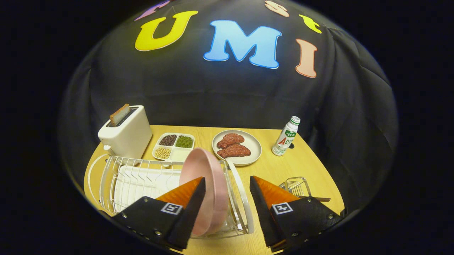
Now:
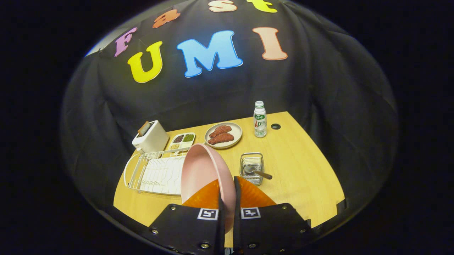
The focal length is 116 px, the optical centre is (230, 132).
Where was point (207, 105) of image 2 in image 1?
[216, 102]
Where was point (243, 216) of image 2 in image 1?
on the gripper
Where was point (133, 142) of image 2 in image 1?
[100, 134]
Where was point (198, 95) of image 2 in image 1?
[210, 87]
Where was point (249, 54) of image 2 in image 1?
[285, 60]
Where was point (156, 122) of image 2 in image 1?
[140, 107]
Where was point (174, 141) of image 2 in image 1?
[161, 142]
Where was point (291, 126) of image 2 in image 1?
[304, 147]
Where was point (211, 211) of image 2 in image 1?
on the gripper
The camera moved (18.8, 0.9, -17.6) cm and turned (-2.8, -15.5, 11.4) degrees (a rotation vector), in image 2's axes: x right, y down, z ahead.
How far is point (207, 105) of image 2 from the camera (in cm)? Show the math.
Same point in image 1: (216, 102)
Lens distortion: too large to triangulate
Estimated depth ≈ 70.4 cm
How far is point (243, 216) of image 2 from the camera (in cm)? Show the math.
Same point in image 1: it moves with the camera, so can't triangulate
Estimated depth ≈ 5.9 cm
